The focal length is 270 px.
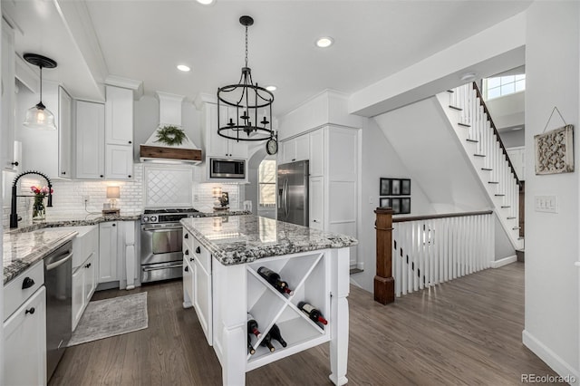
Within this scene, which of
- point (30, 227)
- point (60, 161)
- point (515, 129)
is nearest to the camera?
point (30, 227)

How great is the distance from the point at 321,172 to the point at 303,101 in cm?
122

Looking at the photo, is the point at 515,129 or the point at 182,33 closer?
the point at 182,33

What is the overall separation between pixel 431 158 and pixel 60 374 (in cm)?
499

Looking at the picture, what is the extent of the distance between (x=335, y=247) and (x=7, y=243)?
81.8 inches

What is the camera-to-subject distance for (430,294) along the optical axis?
332 cm

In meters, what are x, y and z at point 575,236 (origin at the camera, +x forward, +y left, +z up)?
(1.74, -1.83, -0.27)

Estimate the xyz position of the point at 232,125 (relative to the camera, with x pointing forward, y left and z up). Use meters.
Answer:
(2.49, 0.52, 0.62)

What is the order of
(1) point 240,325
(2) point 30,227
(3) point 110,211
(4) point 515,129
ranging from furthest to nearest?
(4) point 515,129 → (3) point 110,211 → (2) point 30,227 → (1) point 240,325

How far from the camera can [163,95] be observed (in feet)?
13.7

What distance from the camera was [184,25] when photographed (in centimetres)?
245

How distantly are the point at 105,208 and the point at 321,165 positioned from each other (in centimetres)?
306

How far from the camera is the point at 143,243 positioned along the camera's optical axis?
358 centimetres

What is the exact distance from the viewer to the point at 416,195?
5230 millimetres

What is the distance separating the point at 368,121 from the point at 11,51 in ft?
13.2

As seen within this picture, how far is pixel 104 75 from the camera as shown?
3.36 metres

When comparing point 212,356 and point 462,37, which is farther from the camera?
point 462,37

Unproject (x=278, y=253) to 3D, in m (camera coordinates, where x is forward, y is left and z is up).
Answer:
(1.44, 0.06, -0.32)

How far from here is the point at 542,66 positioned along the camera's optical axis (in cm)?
199

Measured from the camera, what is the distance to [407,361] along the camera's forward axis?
1989mm

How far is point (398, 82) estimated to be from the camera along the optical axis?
331 centimetres

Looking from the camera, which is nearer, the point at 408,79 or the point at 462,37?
the point at 462,37

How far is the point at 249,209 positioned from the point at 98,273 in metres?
2.27
